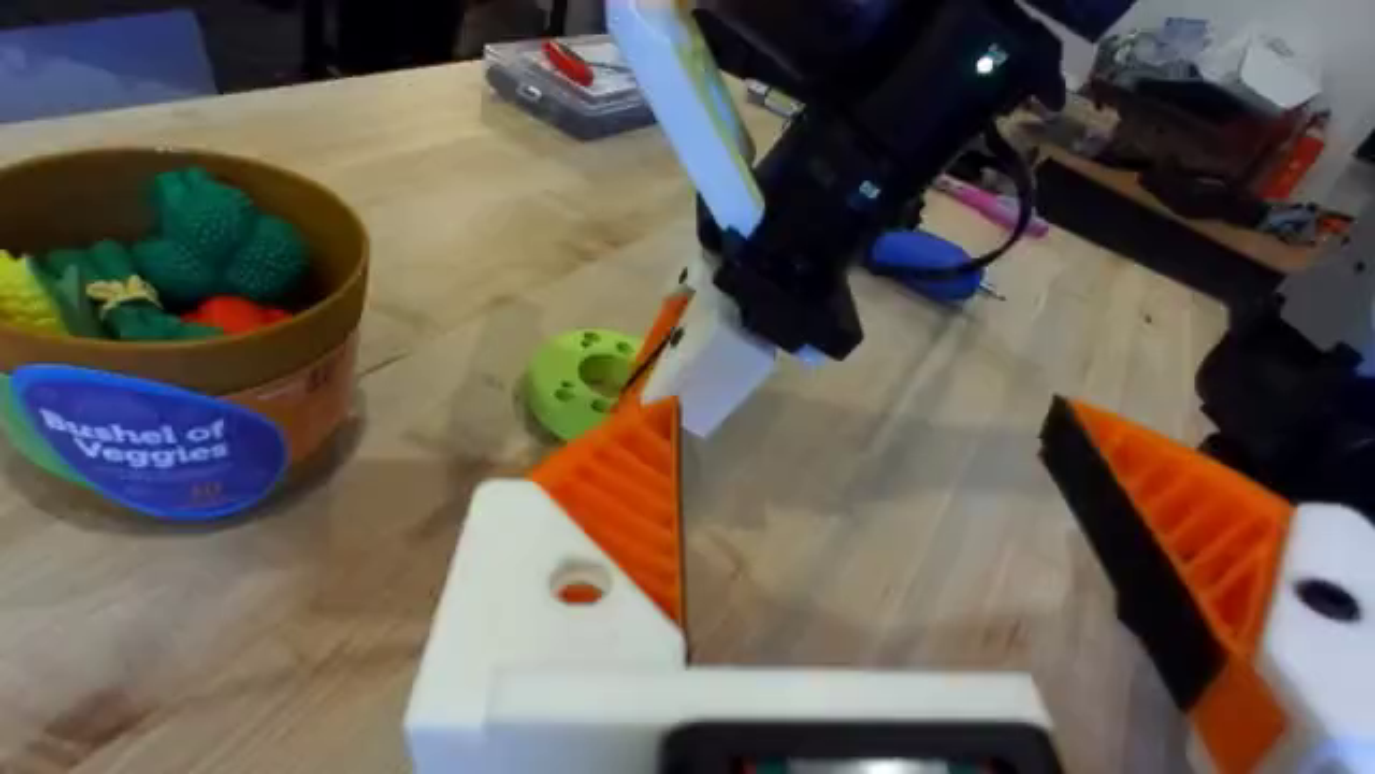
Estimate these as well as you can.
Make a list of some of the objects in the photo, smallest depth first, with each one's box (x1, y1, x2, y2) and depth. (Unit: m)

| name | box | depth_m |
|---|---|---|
| brown veggie bucket | [0, 148, 370, 520] | 0.268 |
| red toy vegetable | [183, 297, 290, 335] | 0.309 |
| green toy broccoli | [133, 168, 307, 310] | 0.310 |
| green plastic ring | [524, 329, 640, 441] | 0.412 |
| blue screwdriver | [864, 230, 1005, 305] | 0.641 |
| clear plastic case | [483, 34, 653, 140] | 0.725 |
| red tool | [541, 39, 595, 88] | 0.732 |
| pink pen | [935, 176, 1048, 239] | 0.851 |
| red tool | [1261, 112, 1330, 202] | 1.860 |

